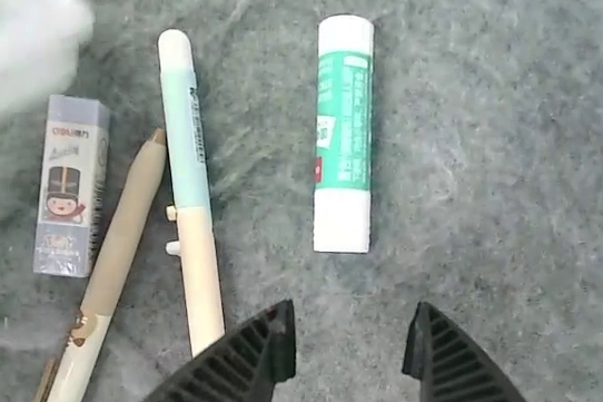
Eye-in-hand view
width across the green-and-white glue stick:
2.0 centimetres
